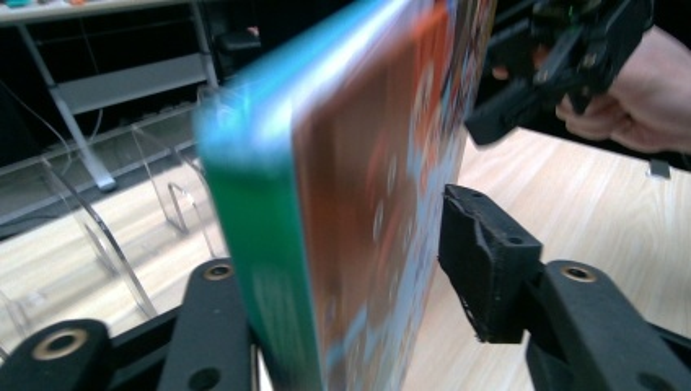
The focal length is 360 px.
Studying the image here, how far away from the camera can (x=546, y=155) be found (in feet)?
1.748

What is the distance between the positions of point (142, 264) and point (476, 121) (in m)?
0.352

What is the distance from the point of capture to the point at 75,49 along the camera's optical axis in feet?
5.573

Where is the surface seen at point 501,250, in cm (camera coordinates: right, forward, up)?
(3.3, 7.4, -1.1)

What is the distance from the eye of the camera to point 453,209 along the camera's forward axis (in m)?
0.095

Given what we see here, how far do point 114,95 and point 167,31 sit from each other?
443 millimetres

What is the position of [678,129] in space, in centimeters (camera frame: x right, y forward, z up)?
(23.3, 24.6, 4.6)

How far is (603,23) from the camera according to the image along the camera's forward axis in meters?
0.192

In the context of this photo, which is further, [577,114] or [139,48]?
[139,48]

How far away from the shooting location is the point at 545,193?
457 millimetres

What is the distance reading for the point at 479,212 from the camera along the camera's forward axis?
89mm

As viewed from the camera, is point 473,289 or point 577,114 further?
point 577,114

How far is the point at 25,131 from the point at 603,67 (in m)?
2.055

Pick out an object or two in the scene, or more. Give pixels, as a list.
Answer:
- book (359, 202)

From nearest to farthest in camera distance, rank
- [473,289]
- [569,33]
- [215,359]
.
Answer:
1. [215,359]
2. [473,289]
3. [569,33]

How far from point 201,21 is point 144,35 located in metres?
0.302

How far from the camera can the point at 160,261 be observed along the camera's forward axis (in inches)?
14.67

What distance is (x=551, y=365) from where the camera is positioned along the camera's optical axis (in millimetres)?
63
